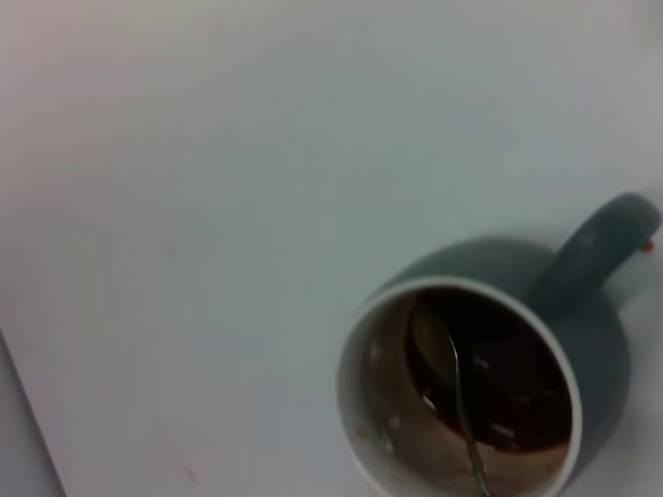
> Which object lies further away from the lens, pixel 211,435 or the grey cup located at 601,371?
pixel 211,435
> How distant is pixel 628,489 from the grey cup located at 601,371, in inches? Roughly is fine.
around 3 inches
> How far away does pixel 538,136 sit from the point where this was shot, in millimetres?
around 278 millimetres
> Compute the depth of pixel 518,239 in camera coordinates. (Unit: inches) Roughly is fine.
around 11 inches
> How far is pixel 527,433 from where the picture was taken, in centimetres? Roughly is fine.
around 28 centimetres
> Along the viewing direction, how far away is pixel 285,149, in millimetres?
around 330 millimetres
